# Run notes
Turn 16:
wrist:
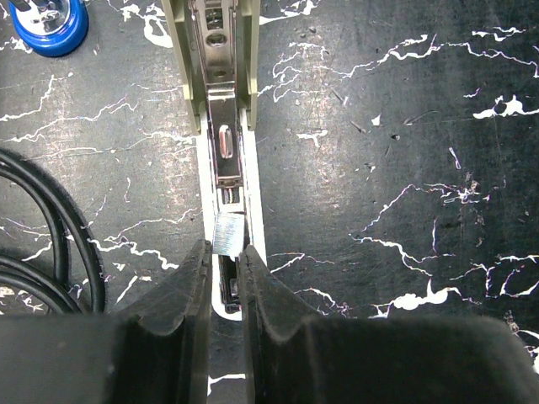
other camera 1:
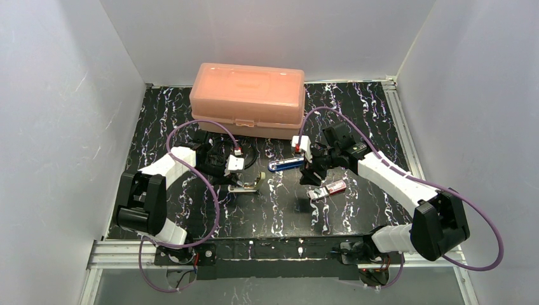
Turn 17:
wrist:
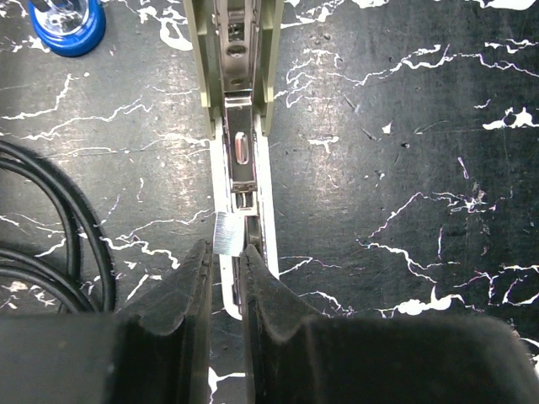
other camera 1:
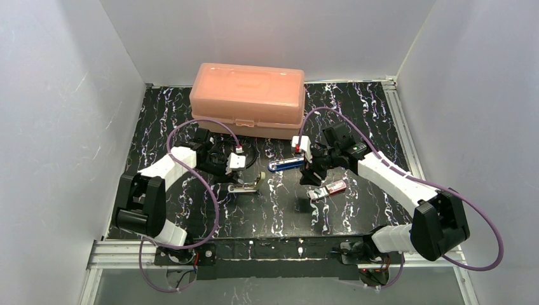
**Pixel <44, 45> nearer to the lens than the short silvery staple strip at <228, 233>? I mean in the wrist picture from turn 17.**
no

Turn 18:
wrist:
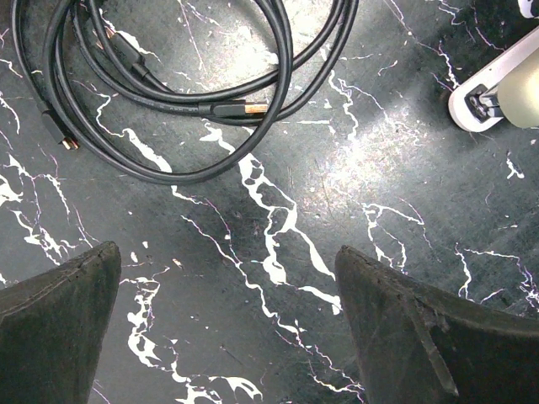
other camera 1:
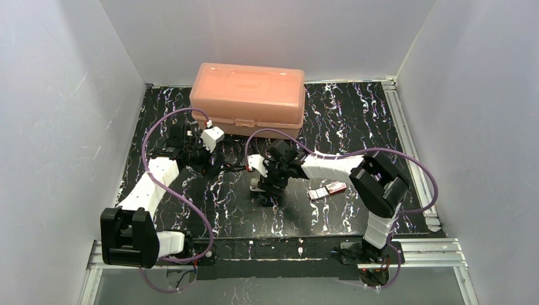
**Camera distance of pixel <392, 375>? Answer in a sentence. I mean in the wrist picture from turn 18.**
That's 10.0 cm.

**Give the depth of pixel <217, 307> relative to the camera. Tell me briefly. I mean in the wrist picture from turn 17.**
Approximately 19.4 cm.

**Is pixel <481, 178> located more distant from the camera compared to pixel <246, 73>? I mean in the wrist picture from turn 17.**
yes

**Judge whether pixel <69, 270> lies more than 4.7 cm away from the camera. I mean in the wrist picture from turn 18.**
yes

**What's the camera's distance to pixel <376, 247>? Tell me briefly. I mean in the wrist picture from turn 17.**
Looks like 20.3 cm.

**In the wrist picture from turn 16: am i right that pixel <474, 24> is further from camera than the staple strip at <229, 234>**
yes

